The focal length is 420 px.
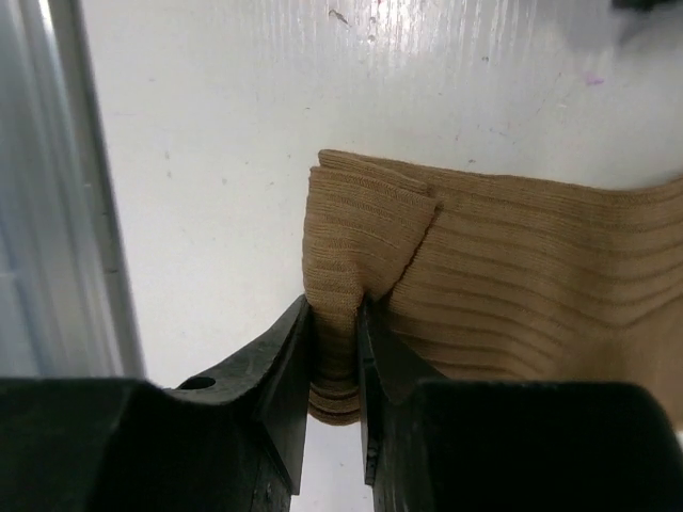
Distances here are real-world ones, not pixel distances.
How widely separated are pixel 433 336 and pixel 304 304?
1.73 inches

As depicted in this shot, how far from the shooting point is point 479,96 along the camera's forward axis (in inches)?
4.91

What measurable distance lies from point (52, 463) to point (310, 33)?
0.452ft

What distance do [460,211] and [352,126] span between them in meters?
0.046

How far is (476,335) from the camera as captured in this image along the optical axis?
0.136 meters

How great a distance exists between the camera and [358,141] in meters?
0.142

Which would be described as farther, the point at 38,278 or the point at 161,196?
the point at 38,278

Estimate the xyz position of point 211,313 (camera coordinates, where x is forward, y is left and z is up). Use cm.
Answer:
(19.0, 6.3, -2.7)

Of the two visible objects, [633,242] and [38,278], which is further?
[38,278]

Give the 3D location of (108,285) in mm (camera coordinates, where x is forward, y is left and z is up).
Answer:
(209, 121, -16)

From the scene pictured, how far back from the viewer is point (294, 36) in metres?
0.138

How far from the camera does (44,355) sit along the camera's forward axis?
0.244 m

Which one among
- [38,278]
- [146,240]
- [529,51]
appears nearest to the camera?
[529,51]

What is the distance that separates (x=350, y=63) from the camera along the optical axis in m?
0.135

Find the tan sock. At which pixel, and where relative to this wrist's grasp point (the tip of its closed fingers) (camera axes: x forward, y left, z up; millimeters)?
(523, 289), offset (-20, -59, 7)

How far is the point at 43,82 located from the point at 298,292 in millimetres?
145

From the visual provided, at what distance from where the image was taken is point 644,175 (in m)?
0.116

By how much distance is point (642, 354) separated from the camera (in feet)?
0.407
